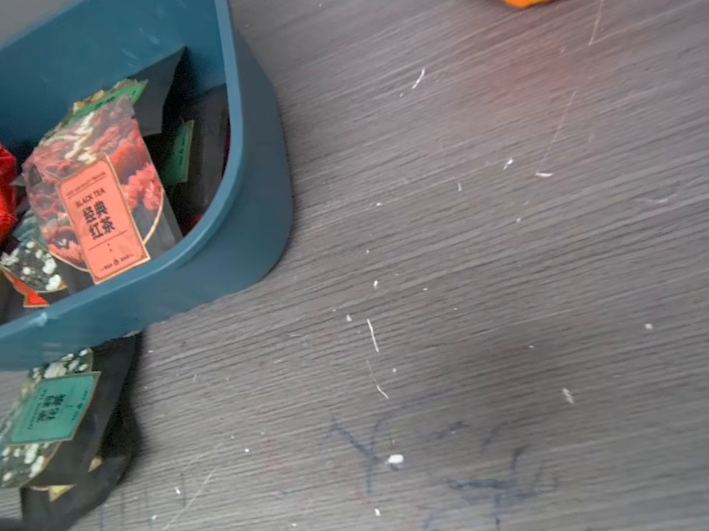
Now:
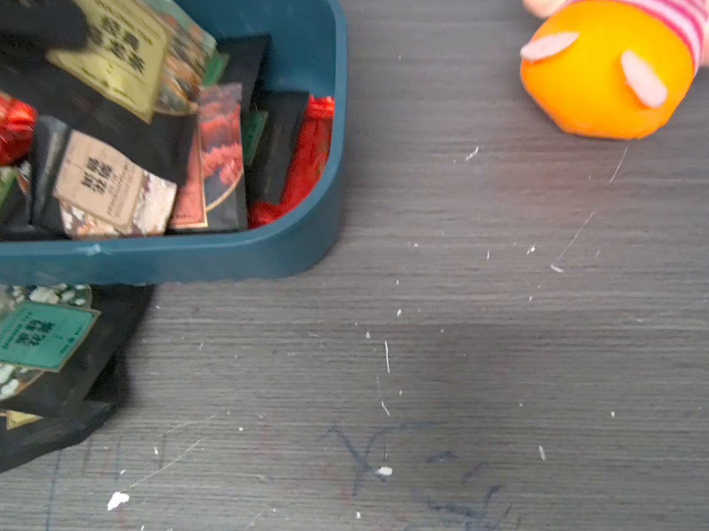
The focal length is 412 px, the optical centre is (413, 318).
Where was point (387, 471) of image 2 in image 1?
[398, 459]
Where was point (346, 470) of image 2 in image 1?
[356, 468]
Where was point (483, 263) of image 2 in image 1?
[456, 198]
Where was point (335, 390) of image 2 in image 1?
[328, 386]
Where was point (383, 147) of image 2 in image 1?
[323, 110]
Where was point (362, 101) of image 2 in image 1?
[293, 70]
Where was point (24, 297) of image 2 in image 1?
[41, 377]
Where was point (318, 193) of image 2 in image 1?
[228, 182]
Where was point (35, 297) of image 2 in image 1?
[48, 374]
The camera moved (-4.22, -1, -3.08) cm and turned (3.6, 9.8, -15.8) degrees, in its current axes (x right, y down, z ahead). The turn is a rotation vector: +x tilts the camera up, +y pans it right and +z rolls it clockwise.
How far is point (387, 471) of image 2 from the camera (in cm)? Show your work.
In image 1: (398, 459)
Lens distortion: small, but non-square pixels can throw off triangulation
Depth ≈ 20.8 cm
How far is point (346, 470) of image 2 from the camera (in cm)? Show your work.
In image 1: (356, 468)
Lens distortion: small, but non-square pixels can throw off triangulation
Depth ≈ 21.0 cm
